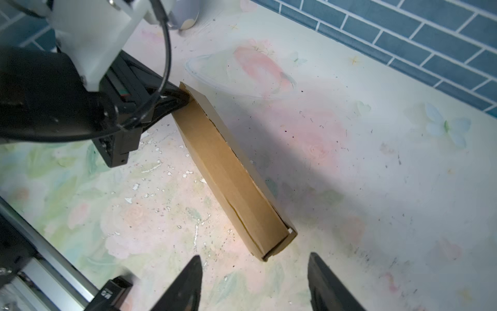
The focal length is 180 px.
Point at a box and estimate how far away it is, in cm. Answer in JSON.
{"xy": [231, 172], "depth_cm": 19.7}
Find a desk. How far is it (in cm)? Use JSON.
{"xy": [377, 188], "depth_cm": 34.9}
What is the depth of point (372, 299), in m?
0.288
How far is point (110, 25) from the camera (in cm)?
11.4
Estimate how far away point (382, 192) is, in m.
0.348
